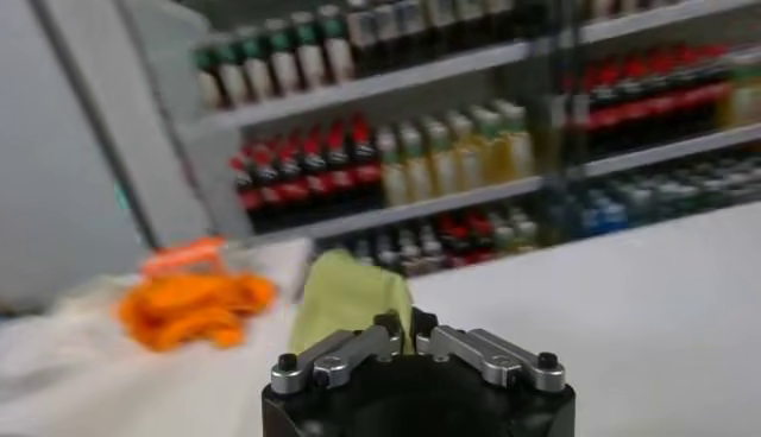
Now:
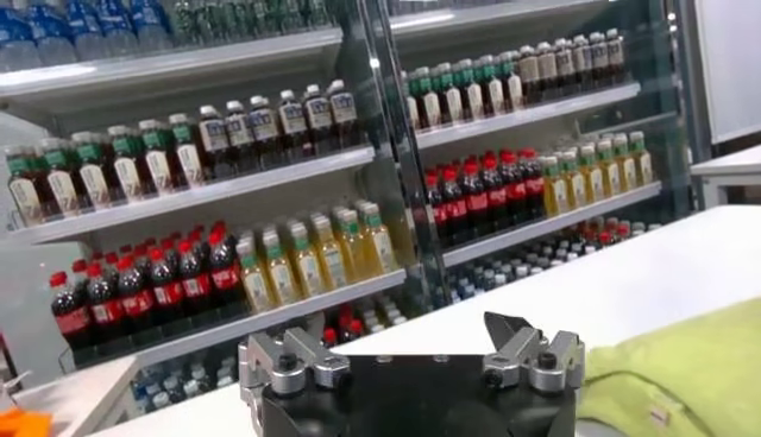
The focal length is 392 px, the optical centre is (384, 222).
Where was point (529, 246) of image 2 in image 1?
[684, 161]
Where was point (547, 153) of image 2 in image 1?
[741, 50]
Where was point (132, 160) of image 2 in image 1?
[289, 56]
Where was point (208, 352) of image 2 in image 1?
[347, 232]
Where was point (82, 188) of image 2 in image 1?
[250, 82]
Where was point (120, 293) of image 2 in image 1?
[283, 178]
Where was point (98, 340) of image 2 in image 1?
[271, 216]
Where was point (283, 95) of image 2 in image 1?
out of view
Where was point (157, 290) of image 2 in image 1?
[311, 178]
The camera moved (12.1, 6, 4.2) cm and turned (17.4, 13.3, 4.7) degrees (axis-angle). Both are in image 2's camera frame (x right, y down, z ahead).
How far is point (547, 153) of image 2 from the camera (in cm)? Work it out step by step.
In image 1: (741, 50)
Lens distortion: small
With the camera's turn undone = (741, 50) rotated by (-17.4, -13.3, -4.7) degrees = (575, 175)
Shift in x = 575 - 547 = 28 px
Pixels from centre = 575 - 384 = 191 px
Depth = (focal length * move right - pixels from centre * move ahead) / shift = (392 * 12.1 - 191 * 4.2) / 28 = (4743.2 - 802.2) / 28 = 3941 / 28 = 140.8 cm
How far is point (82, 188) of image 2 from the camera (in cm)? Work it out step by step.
In image 1: (250, 82)
Lens distortion: small
With the camera's turn undone = (250, 82) rotated by (-17.4, -13.3, -4.7) degrees = (142, 214)
Shift in x = 142 - 82 = 60 px
Pixels from centre = 142 - 384 = -242 px
Depth = (focal length * move right - pixels from centre * move ahead) / shift = (392 * 12.1 - (-242) * 4.2) / 60 = (4743.2 - (-1016.4)) / 60 = 5759.6 / 60 = 96.0 cm
